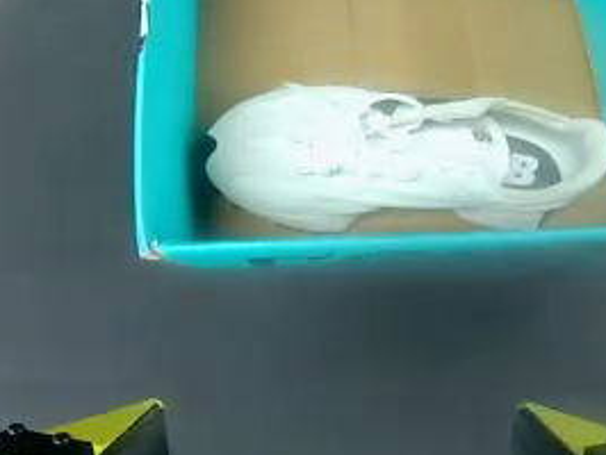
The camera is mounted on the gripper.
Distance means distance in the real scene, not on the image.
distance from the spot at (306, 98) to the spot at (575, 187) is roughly 8 inches
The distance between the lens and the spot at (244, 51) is 15 inches.
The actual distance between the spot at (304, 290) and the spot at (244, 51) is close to 8 inches.
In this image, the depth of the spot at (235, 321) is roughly 15 inches.
